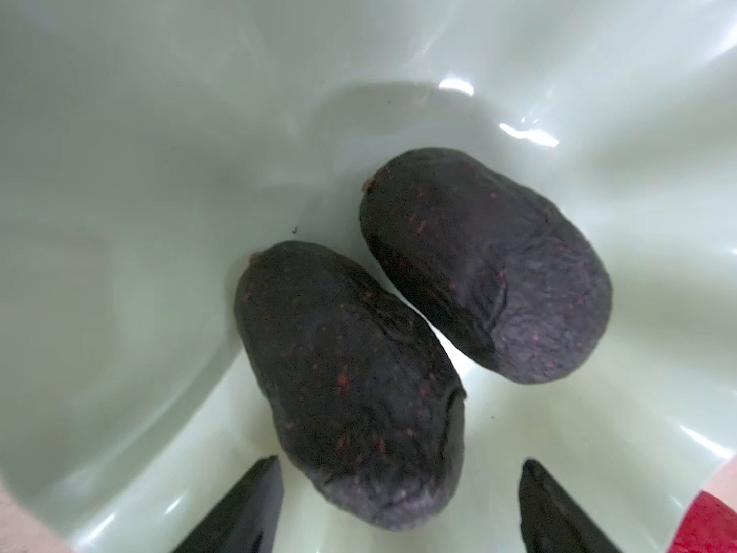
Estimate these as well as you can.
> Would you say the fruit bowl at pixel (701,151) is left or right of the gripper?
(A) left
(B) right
B
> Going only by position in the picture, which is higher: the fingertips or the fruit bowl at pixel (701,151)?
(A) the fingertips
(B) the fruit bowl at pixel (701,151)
B
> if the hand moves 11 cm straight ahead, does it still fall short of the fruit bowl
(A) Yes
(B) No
B
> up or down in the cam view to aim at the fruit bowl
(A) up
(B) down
A
